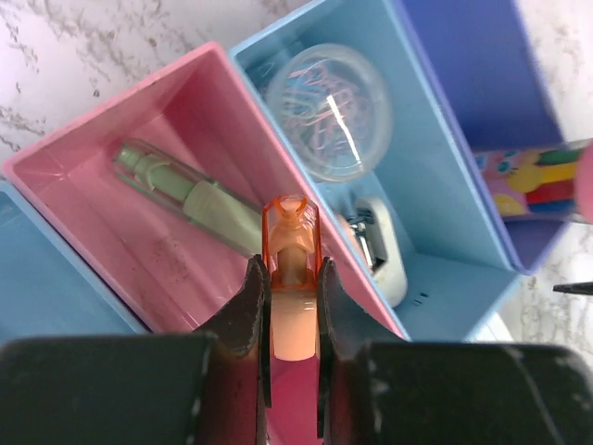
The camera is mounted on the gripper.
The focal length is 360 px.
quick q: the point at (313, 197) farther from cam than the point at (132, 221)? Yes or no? No
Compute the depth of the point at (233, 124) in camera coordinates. The depth is 15.3 centimeters.
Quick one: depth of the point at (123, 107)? Somewhere near 11.8 centimeters.
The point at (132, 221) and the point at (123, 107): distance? Somewhere around 7.1 centimeters.
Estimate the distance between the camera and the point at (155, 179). It's roughly 16.6 centimeters from the lens.
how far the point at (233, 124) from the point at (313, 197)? Somewhere around 4.8 centimeters.
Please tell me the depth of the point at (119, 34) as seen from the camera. It's 17.0 centimeters away.
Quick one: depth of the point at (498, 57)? Somewhere near 20.0 centimeters.
